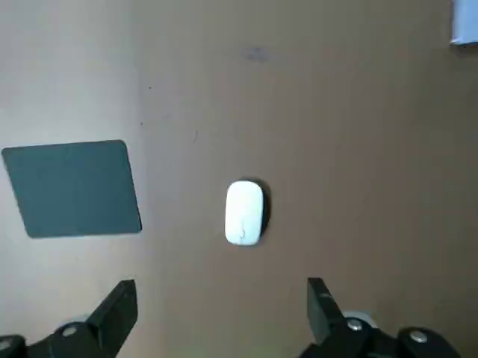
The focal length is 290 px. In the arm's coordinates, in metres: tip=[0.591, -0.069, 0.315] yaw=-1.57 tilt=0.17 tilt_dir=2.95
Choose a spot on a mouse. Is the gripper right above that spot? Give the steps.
Mouse: at (244, 212)
Where the gripper would land: (241, 160)
Gap right in the picture: about 0.005 m
Gap up in the picture: about -0.080 m
Picture right, in the arm's axes = (cos(yaw), sin(yaw)) = (cos(-1.57), sin(-1.57)) = (0.001, -1.000)
Picture up, in the arm's axes = (-sin(yaw), cos(yaw)) = (1.000, 0.001)
Move = gap right * picture right + gap up * picture up = 0.005 * (0.001, -1.000) + (-0.080) * (1.000, 0.001) = (-0.080, -0.005) m
Goal = tip + move = (0.591, -0.069) + (-0.080, -0.005) = (0.511, -0.074) m
Distance to move = sqrt((-0.080)^2 + (-0.005)^2) = 0.080 m
Lined up (within 0.02 m)? 0.080 >= 0.02, so no
